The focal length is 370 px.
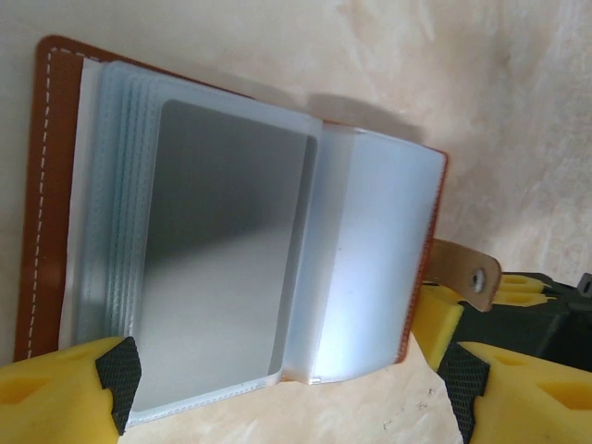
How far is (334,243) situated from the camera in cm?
12.7

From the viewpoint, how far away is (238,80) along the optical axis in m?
0.116

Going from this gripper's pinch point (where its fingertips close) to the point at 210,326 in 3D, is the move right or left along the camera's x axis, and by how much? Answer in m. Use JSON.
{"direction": "left", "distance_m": 0.025}

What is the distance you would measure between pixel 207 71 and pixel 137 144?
0.037 m

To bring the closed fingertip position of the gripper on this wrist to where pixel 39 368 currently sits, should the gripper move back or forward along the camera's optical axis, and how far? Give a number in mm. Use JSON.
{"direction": "back", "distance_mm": 21}

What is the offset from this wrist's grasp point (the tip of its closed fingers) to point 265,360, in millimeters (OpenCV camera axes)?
(-9, 14, 35)

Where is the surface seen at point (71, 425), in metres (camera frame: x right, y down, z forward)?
(-0.041, 0.038, 0.068)

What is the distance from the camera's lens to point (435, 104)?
0.184 m

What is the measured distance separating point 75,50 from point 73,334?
7.1cm

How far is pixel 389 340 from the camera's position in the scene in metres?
0.158

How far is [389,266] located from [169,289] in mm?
86

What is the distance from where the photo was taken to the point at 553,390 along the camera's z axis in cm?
7.0

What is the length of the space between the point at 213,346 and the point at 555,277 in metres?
0.390

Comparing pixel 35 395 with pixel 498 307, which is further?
pixel 498 307

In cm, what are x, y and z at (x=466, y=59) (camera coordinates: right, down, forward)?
(9.5, -8.9, 19.4)

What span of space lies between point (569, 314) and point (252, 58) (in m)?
0.151

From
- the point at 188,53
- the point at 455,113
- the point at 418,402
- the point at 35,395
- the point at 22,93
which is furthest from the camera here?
the point at 418,402

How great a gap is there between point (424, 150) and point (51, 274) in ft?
0.431

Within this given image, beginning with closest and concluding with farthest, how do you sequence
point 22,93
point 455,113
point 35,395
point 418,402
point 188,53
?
point 35,395
point 22,93
point 188,53
point 455,113
point 418,402

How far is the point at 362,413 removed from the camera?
0.637 feet

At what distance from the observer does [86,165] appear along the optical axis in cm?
8.9

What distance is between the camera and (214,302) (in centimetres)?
10.9

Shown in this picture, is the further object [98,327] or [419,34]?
[419,34]

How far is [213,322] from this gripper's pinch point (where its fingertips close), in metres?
0.030

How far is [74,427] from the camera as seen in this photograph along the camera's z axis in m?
0.069

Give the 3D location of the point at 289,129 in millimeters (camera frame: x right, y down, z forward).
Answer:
(0, -30, 113)

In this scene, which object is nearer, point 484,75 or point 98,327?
point 98,327
